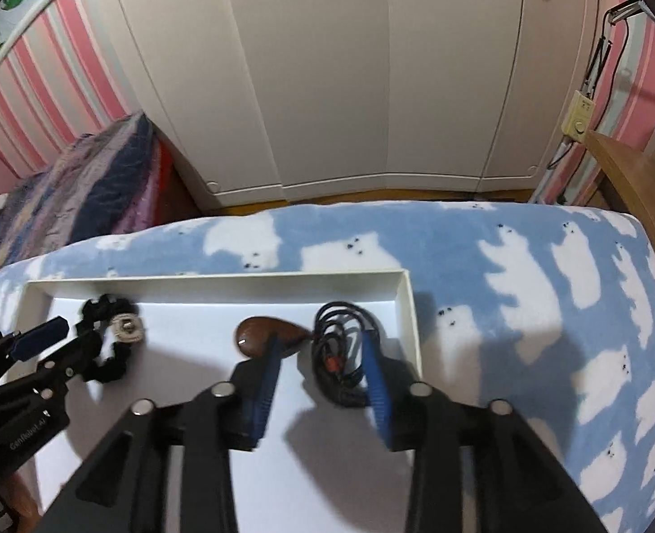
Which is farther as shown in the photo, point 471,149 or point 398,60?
point 471,149

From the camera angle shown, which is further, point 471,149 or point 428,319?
point 471,149

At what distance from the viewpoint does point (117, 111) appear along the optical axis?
3.591ft

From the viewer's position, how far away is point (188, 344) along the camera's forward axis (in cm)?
14.5

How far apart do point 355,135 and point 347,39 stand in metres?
0.34

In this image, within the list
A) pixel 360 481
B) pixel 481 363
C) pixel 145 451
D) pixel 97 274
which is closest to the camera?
pixel 145 451

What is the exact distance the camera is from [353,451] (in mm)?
113

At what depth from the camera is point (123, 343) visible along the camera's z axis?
0.13 metres

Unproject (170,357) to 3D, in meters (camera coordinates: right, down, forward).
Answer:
(-0.095, 0.055, 0.142)

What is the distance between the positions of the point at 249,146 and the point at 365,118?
0.40 metres

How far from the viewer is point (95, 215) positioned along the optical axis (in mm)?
536

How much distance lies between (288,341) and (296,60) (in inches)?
30.24

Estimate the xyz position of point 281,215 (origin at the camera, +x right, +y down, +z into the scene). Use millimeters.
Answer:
(-32, -36, 189)

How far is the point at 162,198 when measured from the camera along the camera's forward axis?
77.4 centimetres

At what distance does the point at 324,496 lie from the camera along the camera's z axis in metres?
0.10

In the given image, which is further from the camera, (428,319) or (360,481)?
(428,319)

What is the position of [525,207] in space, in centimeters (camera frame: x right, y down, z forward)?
(16.0, -4.7, 17.7)

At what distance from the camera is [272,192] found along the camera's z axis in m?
1.04

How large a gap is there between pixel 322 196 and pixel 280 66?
1.768ft

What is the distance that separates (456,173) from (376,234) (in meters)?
0.96

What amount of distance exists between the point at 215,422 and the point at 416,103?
0.91 m

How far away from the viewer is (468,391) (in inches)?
4.75

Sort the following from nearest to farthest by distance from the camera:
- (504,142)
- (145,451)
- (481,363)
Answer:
(145,451) → (481,363) → (504,142)
